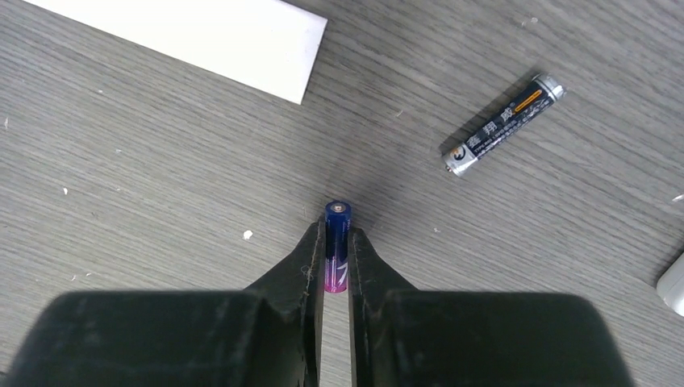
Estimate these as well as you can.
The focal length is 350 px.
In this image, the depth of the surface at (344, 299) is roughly 172 millimeters.
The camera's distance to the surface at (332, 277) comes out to 149 millimeters.
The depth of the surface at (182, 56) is 116 millimeters.
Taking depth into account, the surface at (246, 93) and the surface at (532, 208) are 119 millimeters apart.
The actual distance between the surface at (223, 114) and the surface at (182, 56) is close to 23 millimeters.
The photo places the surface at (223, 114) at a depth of 128 millimeters.
